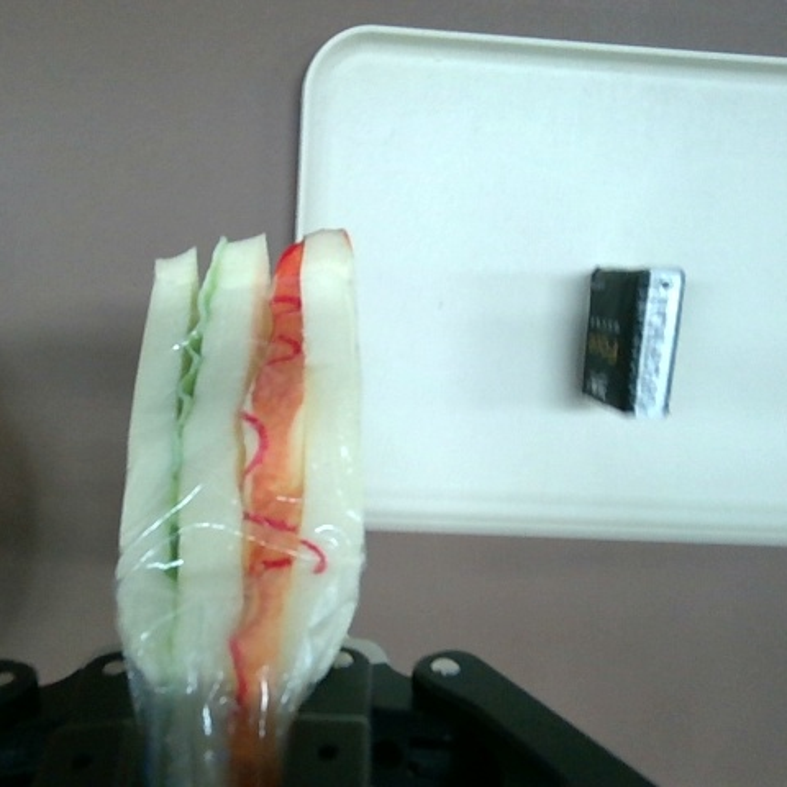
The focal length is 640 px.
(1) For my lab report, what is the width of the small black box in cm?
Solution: Close to 4.8 cm.
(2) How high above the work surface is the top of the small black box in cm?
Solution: Its top is 5.6 cm up.
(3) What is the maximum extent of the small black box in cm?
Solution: Looks like 7.1 cm.
